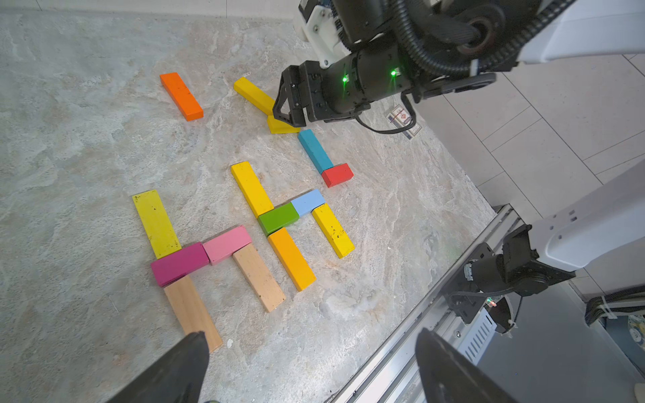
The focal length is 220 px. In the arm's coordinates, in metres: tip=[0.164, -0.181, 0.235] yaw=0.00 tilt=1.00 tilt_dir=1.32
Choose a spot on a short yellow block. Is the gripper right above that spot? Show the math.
Short yellow block: at (334, 232)
Going straight down, the gripper lands at: (248, 338)
Offset right in the picture ≈ 0.120 m
Offset up in the picture ≈ 0.146 m
Picture right, in the arm's axes = (cos(yaw), sin(yaw)) = (cos(0.00), sin(0.00)) = (1.000, 0.000)
Picture up, in the arm's axes = (-sin(yaw), cos(yaw)) = (0.000, 1.000)
Move = offset right × picture right + offset up × picture up = 0.120 × (1.000, 0.000) + 0.146 × (0.000, 1.000) = (0.120, 0.146) m
Target = tip + move = (0.164, -0.181) + (0.120, 0.146) = (0.284, -0.035) m
Length of the move = √(0.120² + 0.146²) = 0.189 m
Lined up (within 0.02 m)? 0.189 ≥ 0.02, so no
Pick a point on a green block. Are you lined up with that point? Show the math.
Green block: at (283, 216)
Going straight down, the gripper lands at: (248, 338)
Offset right in the picture ≈ 0.031 m
Offset up in the picture ≈ 0.160 m
Picture right, in the arm's axes = (cos(yaw), sin(yaw)) = (cos(0.00), sin(0.00)) = (1.000, 0.000)
Picture up, in the arm's axes = (-sin(yaw), cos(yaw)) = (0.000, 1.000)
Move = offset right × picture right + offset up × picture up = 0.031 × (1.000, 0.000) + 0.160 × (0.000, 1.000) = (0.031, 0.160) m
Target = tip + move = (0.164, -0.181) + (0.031, 0.160) = (0.195, -0.021) m
Length of the move = √(0.031² + 0.160²) = 0.163 m
Lined up (within 0.02 m)? 0.163 ≥ 0.02, so no
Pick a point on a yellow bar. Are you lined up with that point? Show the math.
Yellow bar: at (151, 210)
Going straight down, the gripper lands at: (248, 338)
Offset right in the picture ≈ -0.141 m
Offset up in the picture ≈ 0.138 m
Picture right, in the arm's axes = (cos(yaw), sin(yaw)) = (cos(0.00), sin(0.00)) = (1.000, 0.000)
Picture up, in the arm's axes = (-sin(yaw), cos(yaw)) = (0.000, 1.000)
Move = offset right × picture right + offset up × picture up = -0.141 × (1.000, 0.000) + 0.138 × (0.000, 1.000) = (-0.141, 0.138) m
Target = tip + move = (0.164, -0.181) + (-0.141, 0.138) = (0.023, -0.043) m
Length of the move = √((-0.141)² + 0.138²) = 0.197 m
Lined up (within 0.02 m)? 0.197 ≥ 0.02, so no
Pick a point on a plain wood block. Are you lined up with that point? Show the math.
Plain wood block: at (247, 258)
Going straight down, the gripper lands at: (248, 338)
Offset right in the picture ≈ -0.014 m
Offset up in the picture ≈ 0.092 m
Picture right, in the arm's axes = (cos(yaw), sin(yaw)) = (cos(0.00), sin(0.00)) = (1.000, 0.000)
Picture up, in the arm's axes = (-sin(yaw), cos(yaw)) = (0.000, 1.000)
Move = offset right × picture right + offset up × picture up = -0.014 × (1.000, 0.000) + 0.092 × (0.000, 1.000) = (-0.014, 0.092) m
Target = tip + move = (0.164, -0.181) + (-0.014, 0.092) = (0.150, -0.089) m
Length of the move = √((-0.014)² + 0.092²) = 0.093 m
Lined up (within 0.02 m)? 0.093 ≥ 0.02, so no
